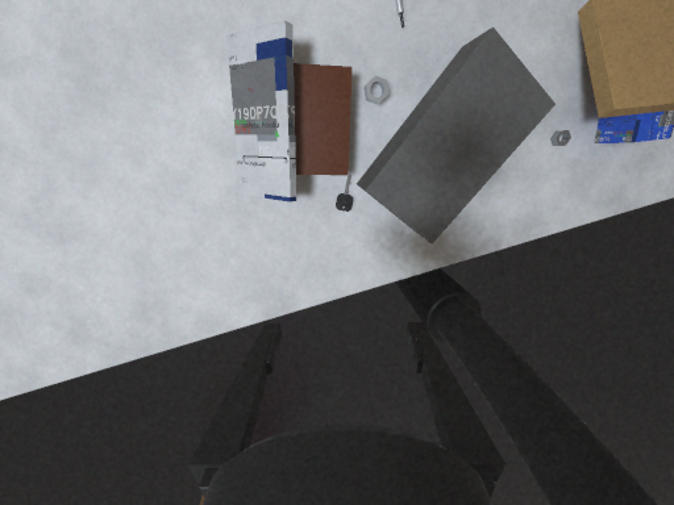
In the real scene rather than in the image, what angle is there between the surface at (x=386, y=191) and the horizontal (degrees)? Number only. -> 0
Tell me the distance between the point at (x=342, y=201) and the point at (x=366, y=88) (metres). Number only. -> 0.14
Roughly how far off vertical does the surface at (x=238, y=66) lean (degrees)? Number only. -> 52
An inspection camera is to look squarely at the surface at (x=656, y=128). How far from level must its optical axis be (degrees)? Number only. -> 90
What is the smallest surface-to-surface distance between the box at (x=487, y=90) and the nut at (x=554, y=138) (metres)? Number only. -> 0.06
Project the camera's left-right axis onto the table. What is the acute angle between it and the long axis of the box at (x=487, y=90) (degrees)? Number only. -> 52
